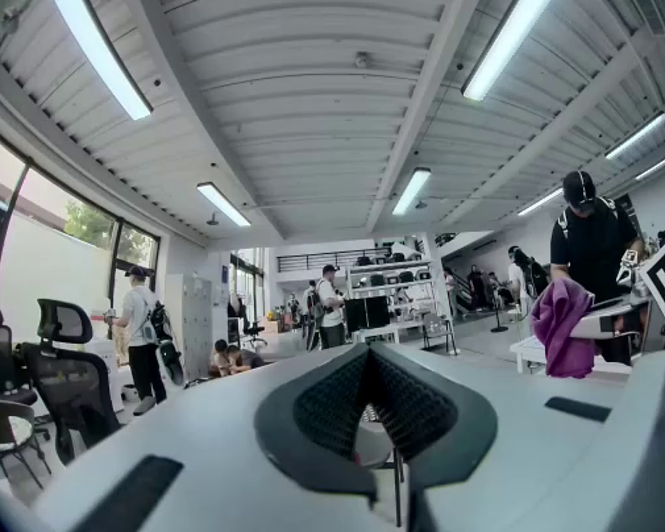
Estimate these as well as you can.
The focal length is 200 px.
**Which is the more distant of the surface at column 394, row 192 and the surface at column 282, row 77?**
the surface at column 394, row 192

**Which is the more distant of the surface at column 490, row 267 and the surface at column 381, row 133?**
the surface at column 490, row 267

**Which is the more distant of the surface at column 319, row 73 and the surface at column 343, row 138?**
the surface at column 343, row 138

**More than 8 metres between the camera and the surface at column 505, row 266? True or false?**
false

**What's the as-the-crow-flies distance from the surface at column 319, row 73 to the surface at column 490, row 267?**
6.12 metres

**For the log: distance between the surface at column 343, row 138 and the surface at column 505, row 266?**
5.50 metres

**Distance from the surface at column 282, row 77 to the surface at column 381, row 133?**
1.17 metres

